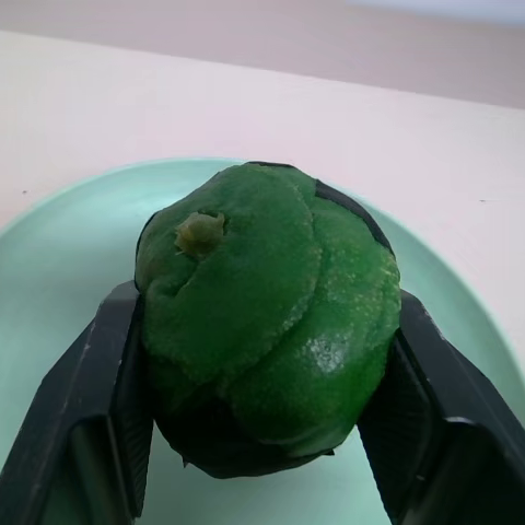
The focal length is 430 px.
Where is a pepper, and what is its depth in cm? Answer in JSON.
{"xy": [267, 276], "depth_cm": 6.3}
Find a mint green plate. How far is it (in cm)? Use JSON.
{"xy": [28, 292], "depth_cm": 16.1}
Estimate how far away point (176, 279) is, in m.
0.073
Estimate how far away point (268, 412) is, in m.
0.061
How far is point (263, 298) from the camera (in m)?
0.062
